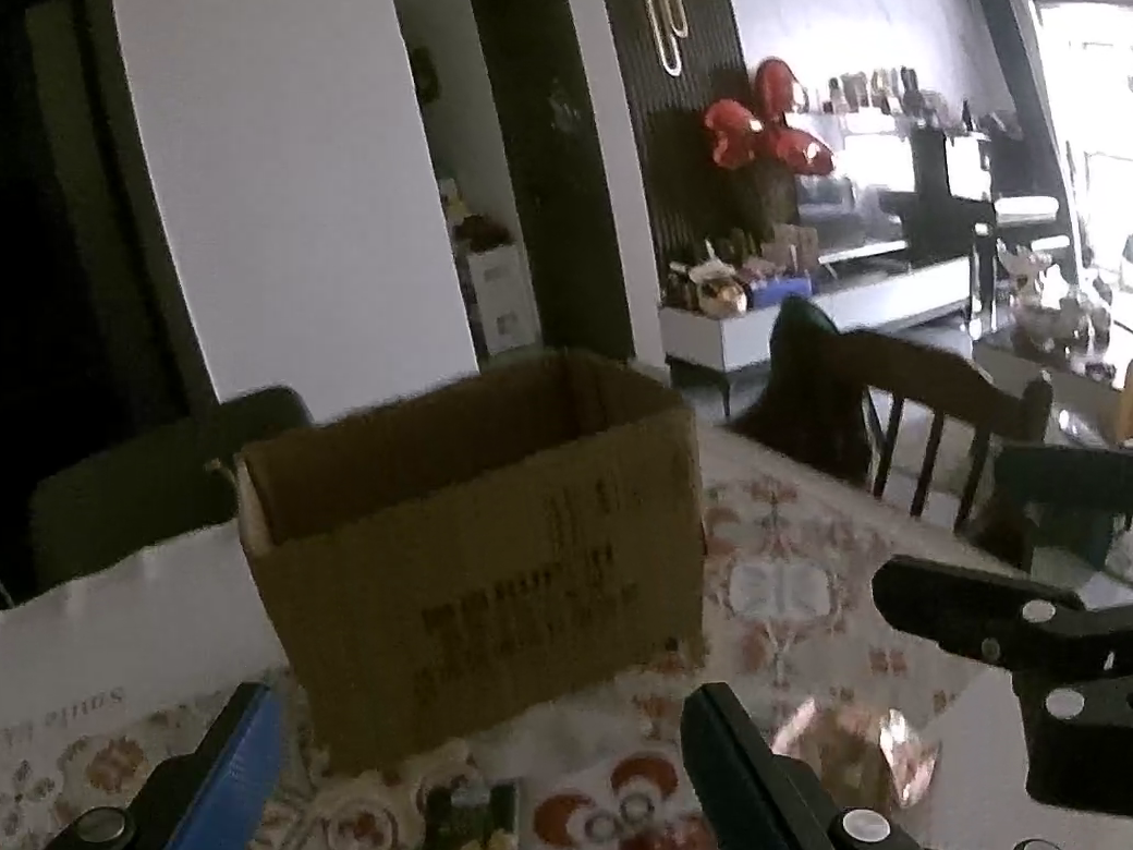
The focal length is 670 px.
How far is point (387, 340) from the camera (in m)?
1.455
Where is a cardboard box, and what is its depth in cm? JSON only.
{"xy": [468, 551], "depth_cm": 30.8}
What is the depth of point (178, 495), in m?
0.701
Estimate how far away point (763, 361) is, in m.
2.347
